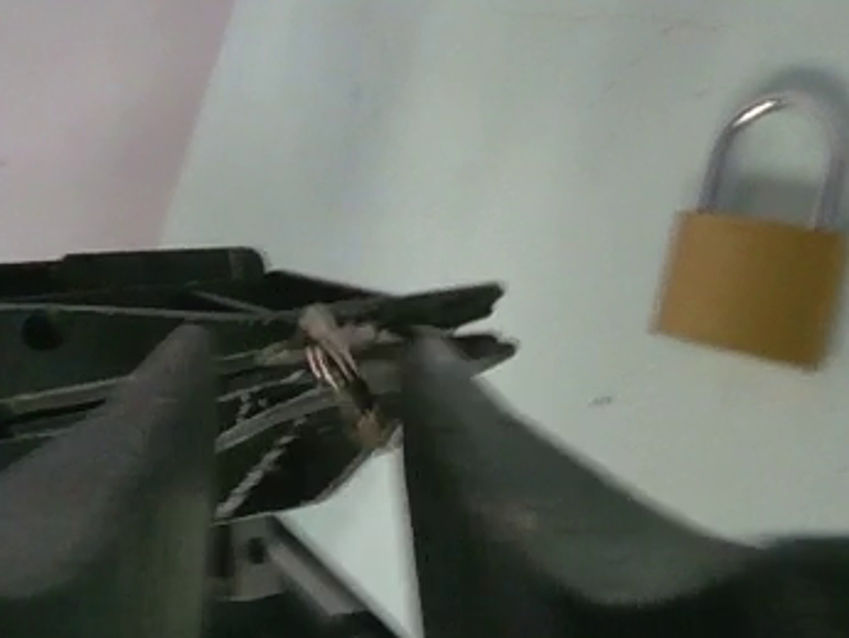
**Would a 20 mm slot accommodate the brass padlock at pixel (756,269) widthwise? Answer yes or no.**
no

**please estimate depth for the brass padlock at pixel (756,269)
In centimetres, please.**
38.3 cm

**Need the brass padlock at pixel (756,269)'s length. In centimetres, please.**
10.1 cm

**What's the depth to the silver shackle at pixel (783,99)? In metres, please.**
0.403 m

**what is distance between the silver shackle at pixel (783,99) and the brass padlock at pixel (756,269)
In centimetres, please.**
6.9 cm

